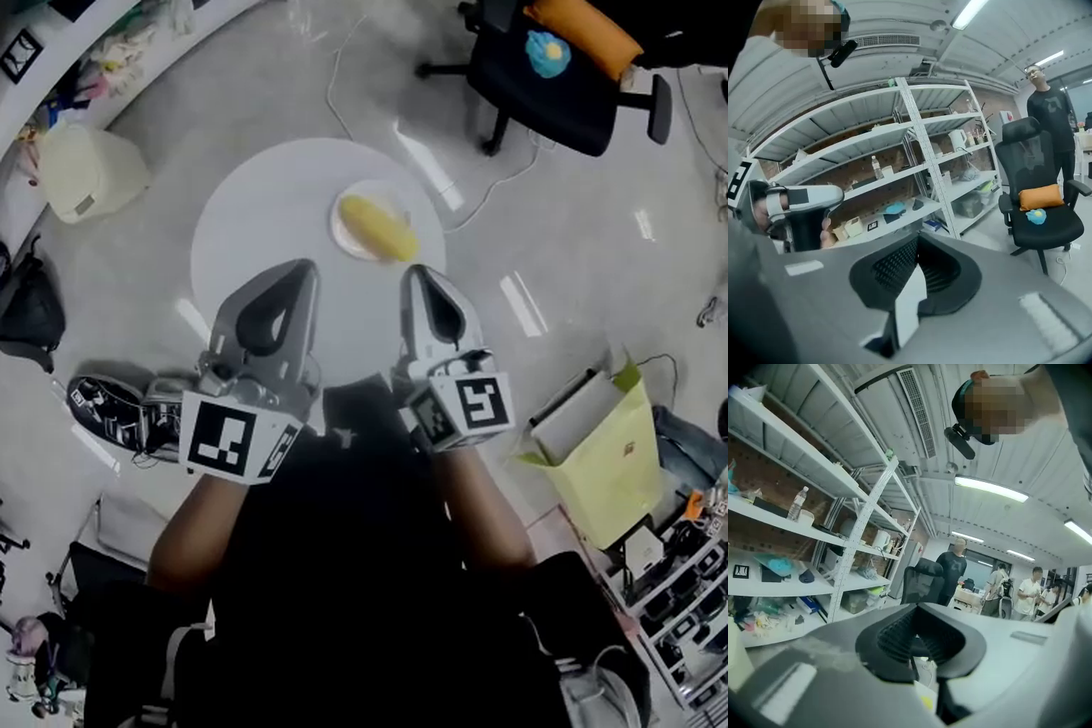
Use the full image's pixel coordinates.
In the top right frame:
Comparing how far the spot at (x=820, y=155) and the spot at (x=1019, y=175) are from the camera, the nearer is the spot at (x=1019, y=175).
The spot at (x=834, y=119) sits 98 cm from the camera.
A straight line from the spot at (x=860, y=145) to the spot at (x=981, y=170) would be 211 cm long.
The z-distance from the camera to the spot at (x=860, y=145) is 101 cm.
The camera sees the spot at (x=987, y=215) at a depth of 125 cm.
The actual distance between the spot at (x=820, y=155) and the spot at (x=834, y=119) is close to 53 cm.
